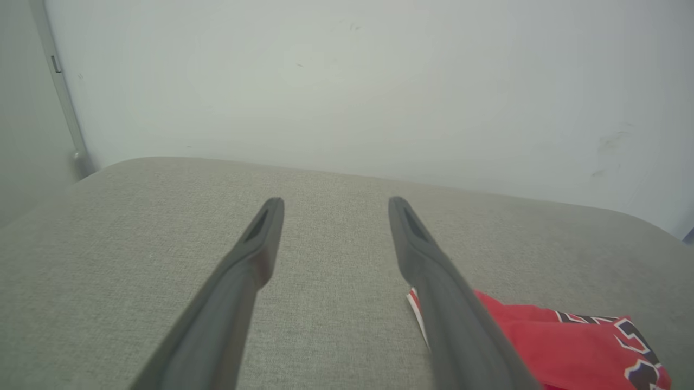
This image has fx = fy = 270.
Prompt: Estimate how far from the lens the spot at pixel (x=383, y=230) is.
1: 0.592 meters 2: 0.342 meters
Response: 2

Prompt: What's the straight distance from the spot at pixel (x=496, y=90) over to the spot at pixel (x=383, y=230)?
1: 0.501 meters 2: 1.836 meters 3: 0.959 meters 4: 0.262 meters
Response: 1

Prompt: How far is the spot at pixel (x=282, y=292) from where the picture was taken?
1: 0.242 meters 2: 0.375 meters 3: 0.579 meters 4: 0.896 meters
Response: 1

Prompt: Find the depth of the spot at pixel (x=581, y=77).
1: 1.240 meters 2: 2.517 meters 3: 0.611 meters 4: 0.301 meters
Response: 3

Prompt: If you stretched a string from the spot at pixel (x=598, y=91) straight to the spot at pixel (x=282, y=292), how long would it be?
1: 1.637 meters 2: 0.839 meters
Response: 2

Prompt: Less than 0.77 meters from the camera: is that where the spot at pixel (x=125, y=182) is?
1: No 2: Yes
Response: 2

